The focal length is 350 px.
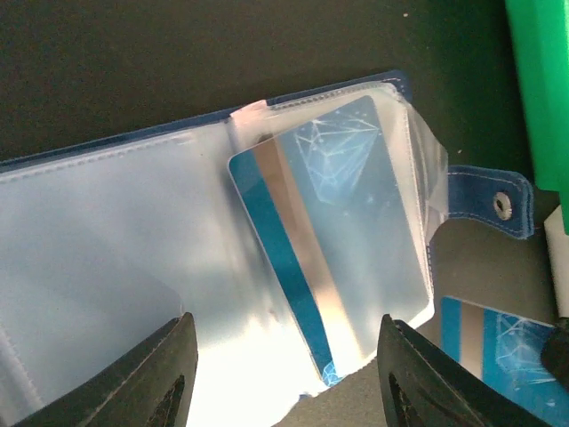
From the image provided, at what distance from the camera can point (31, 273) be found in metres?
0.082

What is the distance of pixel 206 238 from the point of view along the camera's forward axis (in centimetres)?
9.7

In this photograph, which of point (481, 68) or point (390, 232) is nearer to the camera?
point (390, 232)

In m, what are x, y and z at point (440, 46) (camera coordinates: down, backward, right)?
(-0.069, -0.141, 0.064)

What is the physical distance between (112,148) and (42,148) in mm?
15

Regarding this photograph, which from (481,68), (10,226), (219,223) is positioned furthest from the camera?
(481,68)

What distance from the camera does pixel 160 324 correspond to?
9.6 cm

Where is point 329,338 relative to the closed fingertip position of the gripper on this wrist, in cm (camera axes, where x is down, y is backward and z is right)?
(0.7, -1.9, 1.4)

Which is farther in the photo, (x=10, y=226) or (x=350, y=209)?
(x=350, y=209)

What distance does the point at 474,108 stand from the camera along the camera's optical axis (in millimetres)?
156

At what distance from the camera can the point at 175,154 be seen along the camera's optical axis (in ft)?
0.302

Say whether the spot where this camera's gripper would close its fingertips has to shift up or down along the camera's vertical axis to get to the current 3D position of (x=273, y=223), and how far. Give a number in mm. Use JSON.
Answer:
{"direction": "up", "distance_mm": 31}

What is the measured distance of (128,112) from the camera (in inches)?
3.54

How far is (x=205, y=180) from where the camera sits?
3.76 inches

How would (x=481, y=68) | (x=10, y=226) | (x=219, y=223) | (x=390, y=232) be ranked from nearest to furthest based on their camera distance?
(x=10, y=226)
(x=219, y=223)
(x=390, y=232)
(x=481, y=68)

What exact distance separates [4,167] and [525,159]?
21.8cm

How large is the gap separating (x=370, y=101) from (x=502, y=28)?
0.330 ft

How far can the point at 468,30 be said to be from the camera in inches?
5.82

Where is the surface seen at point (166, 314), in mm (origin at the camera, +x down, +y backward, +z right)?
(27, -96, -33)

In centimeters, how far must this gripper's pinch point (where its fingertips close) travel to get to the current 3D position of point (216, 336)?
2.2

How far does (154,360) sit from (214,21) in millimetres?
89

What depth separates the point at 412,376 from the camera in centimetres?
7.0

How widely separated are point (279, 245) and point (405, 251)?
0.053 meters

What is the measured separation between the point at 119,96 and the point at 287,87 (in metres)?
0.050

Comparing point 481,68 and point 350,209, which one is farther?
point 481,68

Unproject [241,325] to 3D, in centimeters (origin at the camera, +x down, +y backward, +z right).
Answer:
(3.3, -10.6, -1.3)

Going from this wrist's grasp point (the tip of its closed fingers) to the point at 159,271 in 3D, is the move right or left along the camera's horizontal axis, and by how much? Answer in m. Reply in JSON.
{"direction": "left", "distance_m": 0.034}
